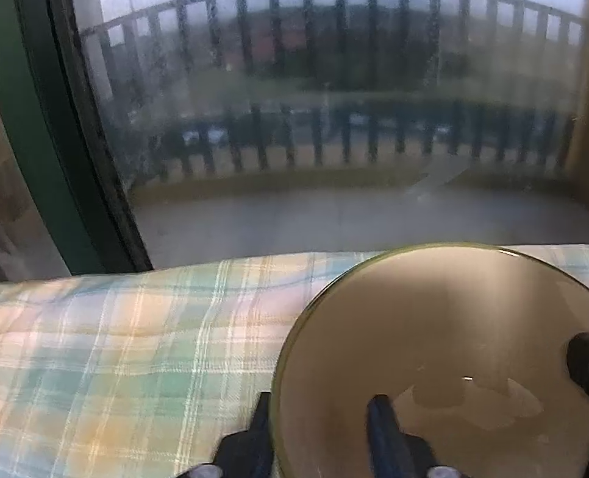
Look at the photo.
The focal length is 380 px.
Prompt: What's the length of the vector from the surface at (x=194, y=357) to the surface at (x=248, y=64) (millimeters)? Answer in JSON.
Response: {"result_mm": 288}

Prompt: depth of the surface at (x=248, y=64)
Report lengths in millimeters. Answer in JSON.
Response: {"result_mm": 347}

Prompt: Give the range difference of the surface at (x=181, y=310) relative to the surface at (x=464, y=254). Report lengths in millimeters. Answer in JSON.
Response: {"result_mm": 83}

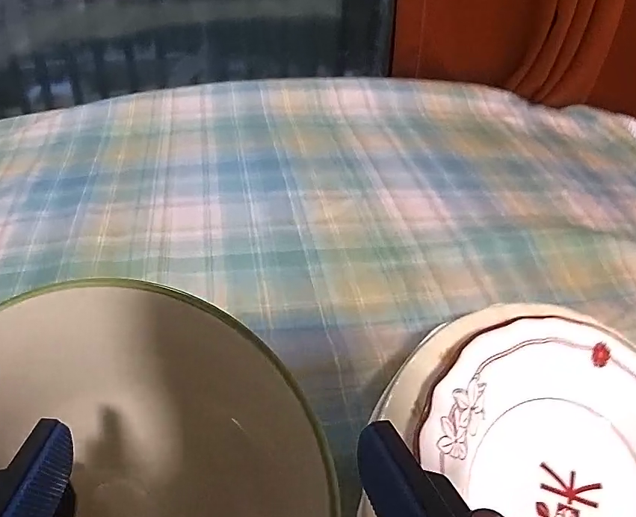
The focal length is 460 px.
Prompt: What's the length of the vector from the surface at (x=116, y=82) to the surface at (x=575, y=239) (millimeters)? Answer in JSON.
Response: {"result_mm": 646}

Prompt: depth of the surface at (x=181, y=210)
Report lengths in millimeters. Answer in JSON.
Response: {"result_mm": 323}

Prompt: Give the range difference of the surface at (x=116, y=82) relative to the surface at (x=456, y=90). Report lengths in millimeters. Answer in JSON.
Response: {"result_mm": 102}

